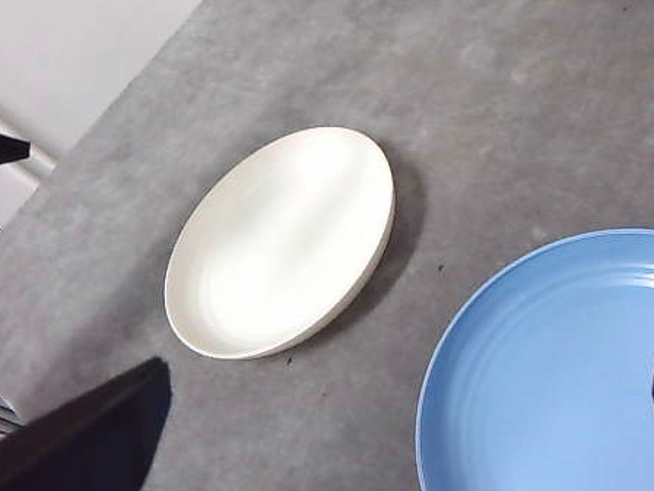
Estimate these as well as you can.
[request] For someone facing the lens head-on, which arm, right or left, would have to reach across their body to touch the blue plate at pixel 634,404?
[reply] right
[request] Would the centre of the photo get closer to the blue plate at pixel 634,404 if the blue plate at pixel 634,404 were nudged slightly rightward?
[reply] no
